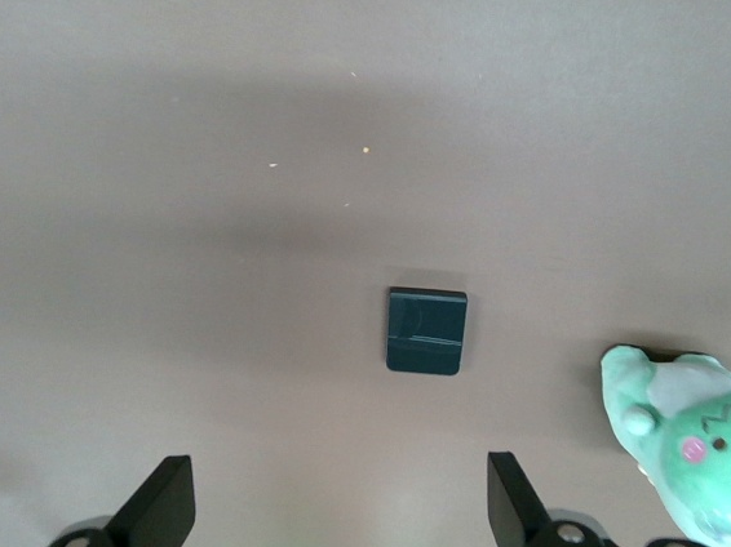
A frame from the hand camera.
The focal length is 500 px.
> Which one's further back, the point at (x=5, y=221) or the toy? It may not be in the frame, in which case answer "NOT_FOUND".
the point at (x=5, y=221)
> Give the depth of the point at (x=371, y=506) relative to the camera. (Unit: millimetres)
573 mm
